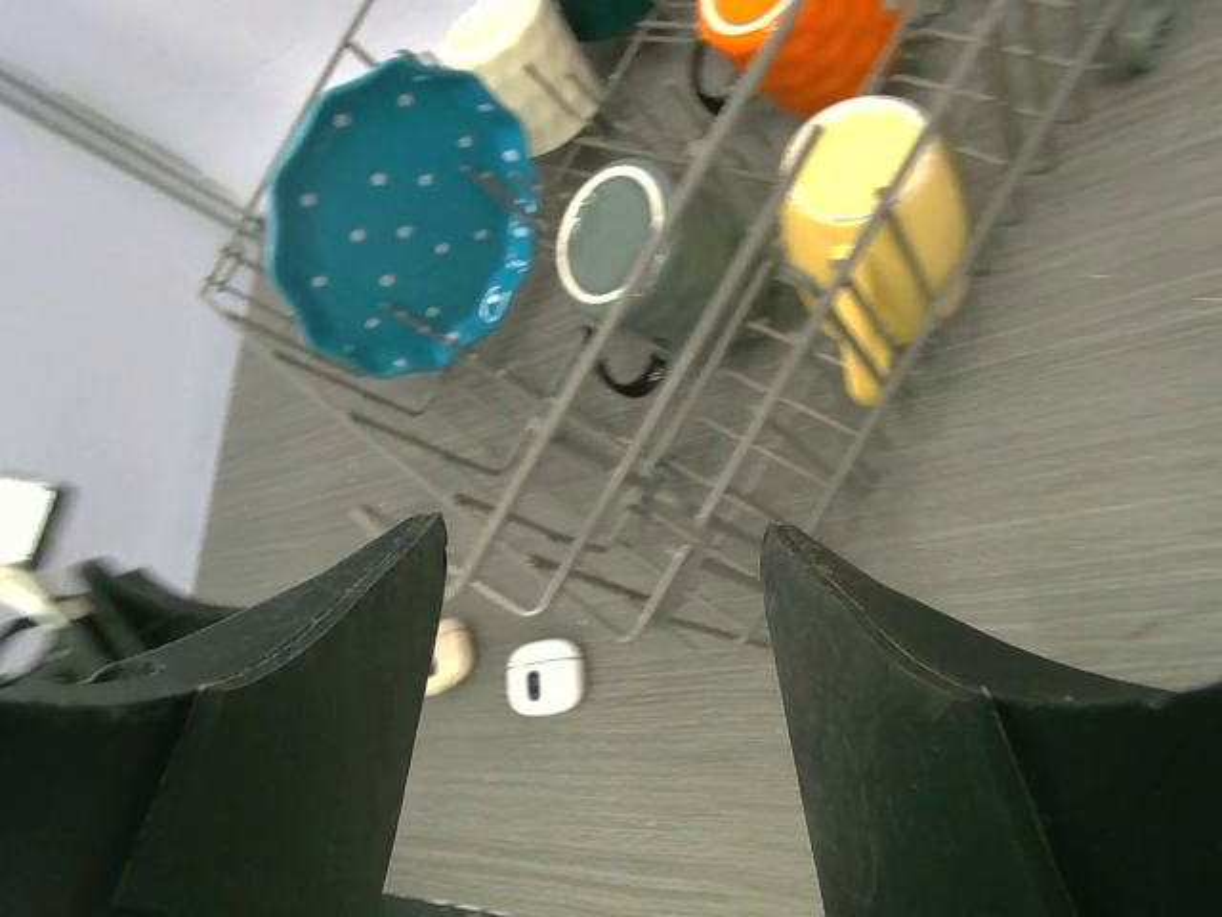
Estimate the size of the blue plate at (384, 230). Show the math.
Actual size ≈ 18.9 cm
Edge pixels: (327, 355), (479, 83)
Apparent size = √((479 - 327)² + (355 - 83)²) = 312 px
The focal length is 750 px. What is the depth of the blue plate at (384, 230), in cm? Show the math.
Distance = focal length × actual size / apparent size = 750 × 18.9 / 312 = 45.4 cm
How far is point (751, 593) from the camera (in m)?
0.42
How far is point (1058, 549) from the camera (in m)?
0.34
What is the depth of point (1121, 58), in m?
0.36
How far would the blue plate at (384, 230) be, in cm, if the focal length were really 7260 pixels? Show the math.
Distance = focal length × actual size / apparent size = 7260 × 18.9 / 312 = 439.8 cm
